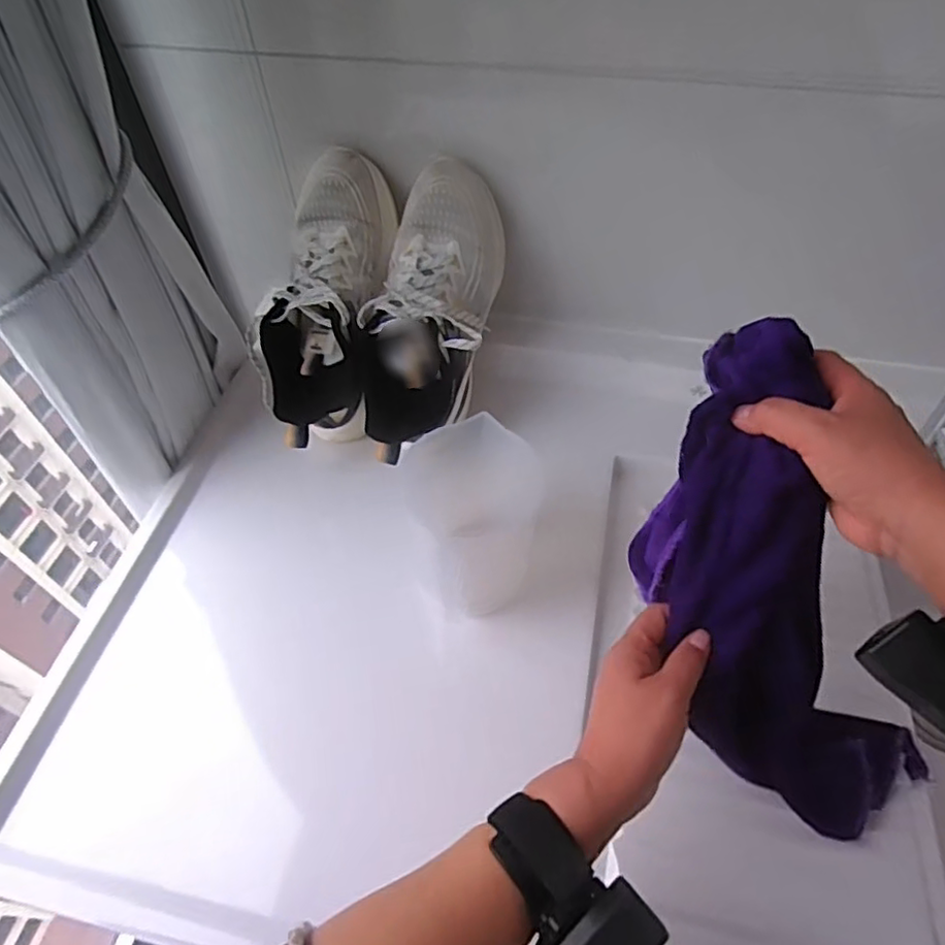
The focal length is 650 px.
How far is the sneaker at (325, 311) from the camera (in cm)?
63.5
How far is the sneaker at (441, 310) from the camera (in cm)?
62.7
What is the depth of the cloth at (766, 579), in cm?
41.9
